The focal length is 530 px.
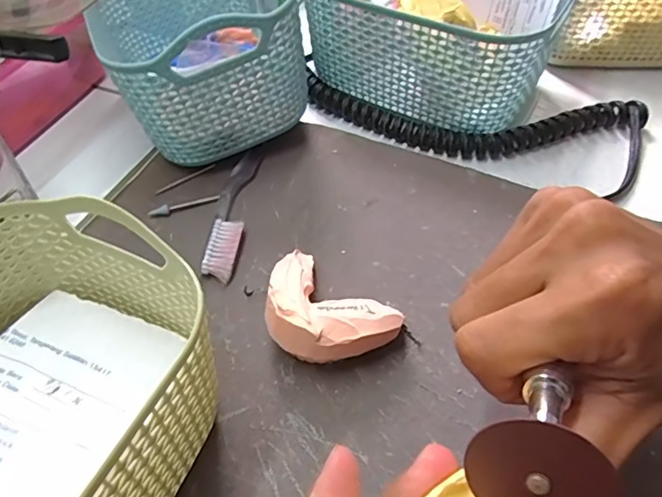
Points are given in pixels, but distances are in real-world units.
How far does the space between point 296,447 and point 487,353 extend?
10.6cm

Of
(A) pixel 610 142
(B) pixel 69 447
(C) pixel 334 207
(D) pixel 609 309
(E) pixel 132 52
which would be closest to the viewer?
(D) pixel 609 309

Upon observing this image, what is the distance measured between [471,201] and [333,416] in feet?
0.51

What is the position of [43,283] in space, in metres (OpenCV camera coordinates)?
(-0.132, 0.016, 0.240)

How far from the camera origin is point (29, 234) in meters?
0.22

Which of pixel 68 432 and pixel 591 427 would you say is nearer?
pixel 591 427

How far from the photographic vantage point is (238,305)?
0.906 feet

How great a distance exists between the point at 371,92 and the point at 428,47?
61 millimetres

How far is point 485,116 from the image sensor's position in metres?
0.34

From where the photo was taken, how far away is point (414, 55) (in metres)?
0.32

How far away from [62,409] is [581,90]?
1.272 ft

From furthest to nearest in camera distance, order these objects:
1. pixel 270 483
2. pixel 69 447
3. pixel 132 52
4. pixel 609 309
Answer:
pixel 132 52 → pixel 270 483 → pixel 69 447 → pixel 609 309

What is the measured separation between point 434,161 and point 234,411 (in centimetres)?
19.8

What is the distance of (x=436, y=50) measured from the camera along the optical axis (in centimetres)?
31.0

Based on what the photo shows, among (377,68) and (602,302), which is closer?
(602,302)

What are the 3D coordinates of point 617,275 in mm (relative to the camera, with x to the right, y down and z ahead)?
(80, 7, 150)

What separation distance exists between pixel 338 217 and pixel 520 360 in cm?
17.1

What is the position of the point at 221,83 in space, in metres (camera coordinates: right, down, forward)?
(-0.060, -0.091, 0.287)

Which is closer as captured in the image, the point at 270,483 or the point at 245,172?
the point at 270,483

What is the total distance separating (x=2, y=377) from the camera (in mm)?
207

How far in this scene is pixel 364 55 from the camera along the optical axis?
34.2cm

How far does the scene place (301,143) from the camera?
357mm

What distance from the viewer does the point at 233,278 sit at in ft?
0.94
